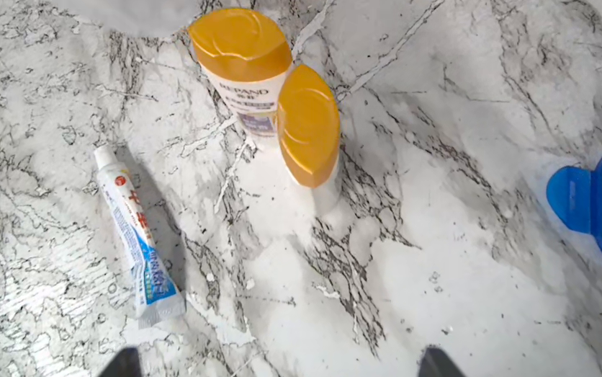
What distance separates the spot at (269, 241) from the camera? around 293 mm
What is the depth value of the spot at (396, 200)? around 292 mm
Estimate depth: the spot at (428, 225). around 288 mm
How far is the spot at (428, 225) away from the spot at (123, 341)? around 185 mm
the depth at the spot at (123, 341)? around 288 mm
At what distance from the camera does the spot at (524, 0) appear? around 308 mm
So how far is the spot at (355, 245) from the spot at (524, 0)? around 186 mm
